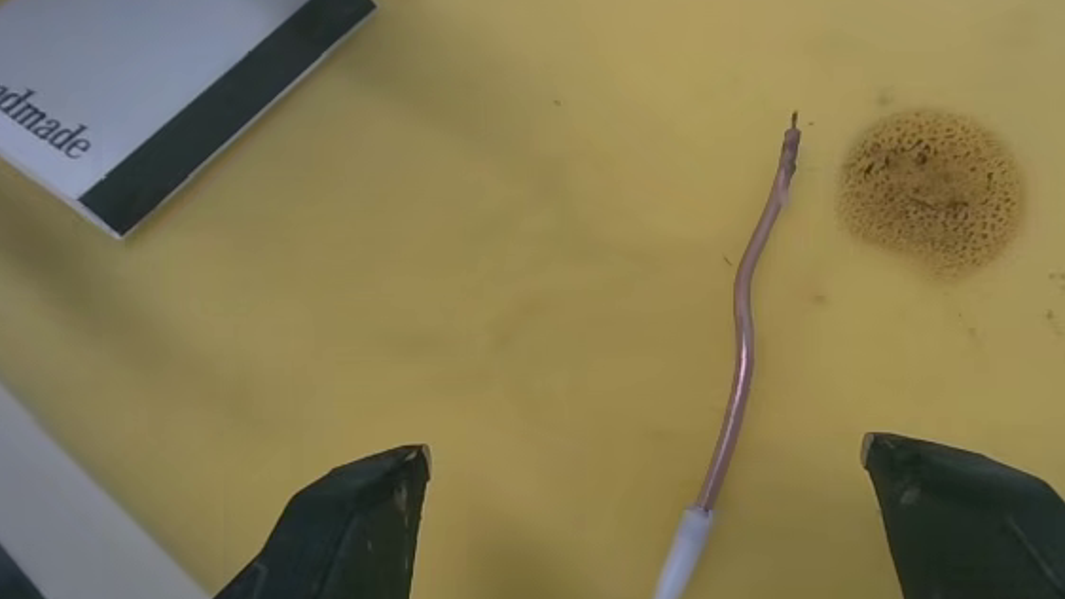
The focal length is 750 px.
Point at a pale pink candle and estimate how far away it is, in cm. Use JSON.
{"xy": [743, 363], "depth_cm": 14.2}
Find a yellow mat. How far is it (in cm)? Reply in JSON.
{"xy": [455, 313], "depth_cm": 15.0}
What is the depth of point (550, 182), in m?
0.159
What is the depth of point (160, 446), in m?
0.144
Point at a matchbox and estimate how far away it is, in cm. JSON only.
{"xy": [173, 67], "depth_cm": 17.2}
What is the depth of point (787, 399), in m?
0.139
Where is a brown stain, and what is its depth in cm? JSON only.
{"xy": [929, 188], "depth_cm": 15.4}
